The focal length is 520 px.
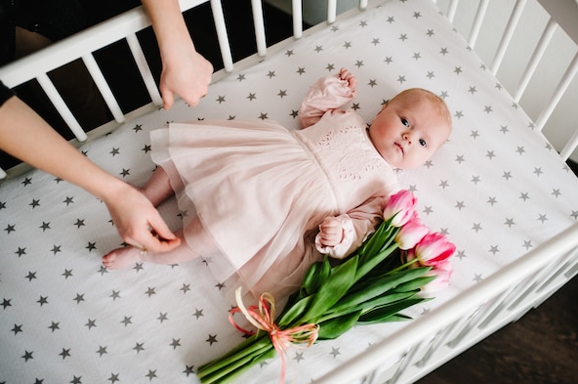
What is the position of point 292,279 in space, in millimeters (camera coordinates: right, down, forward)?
(7, 171, 1007)

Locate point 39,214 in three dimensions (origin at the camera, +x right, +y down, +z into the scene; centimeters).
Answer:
(-53, 5, 110)

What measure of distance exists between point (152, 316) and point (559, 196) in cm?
89

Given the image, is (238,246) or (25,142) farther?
(238,246)

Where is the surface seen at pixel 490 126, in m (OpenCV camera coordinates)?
(0.46, -0.15, 1.17)

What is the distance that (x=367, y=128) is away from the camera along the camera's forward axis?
1.15m

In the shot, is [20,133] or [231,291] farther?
[231,291]

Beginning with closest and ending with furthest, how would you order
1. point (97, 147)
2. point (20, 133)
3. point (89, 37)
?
1. point (20, 133)
2. point (89, 37)
3. point (97, 147)

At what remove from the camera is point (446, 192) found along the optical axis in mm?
1114

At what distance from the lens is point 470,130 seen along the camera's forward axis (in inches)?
45.9

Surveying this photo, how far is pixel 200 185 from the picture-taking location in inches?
40.6

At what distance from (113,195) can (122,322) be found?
0.30 meters

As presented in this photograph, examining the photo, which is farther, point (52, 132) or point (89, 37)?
point (89, 37)

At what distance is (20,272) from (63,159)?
39 centimetres

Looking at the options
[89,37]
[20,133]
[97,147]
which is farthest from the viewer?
[97,147]

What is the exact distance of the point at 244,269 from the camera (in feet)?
3.36

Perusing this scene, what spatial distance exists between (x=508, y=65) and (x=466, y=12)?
196 millimetres

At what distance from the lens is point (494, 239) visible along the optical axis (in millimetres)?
1072

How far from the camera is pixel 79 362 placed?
98cm

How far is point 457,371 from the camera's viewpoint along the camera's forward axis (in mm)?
1420

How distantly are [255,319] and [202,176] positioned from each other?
0.31 meters

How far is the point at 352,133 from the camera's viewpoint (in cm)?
111

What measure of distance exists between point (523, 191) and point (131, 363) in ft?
2.88
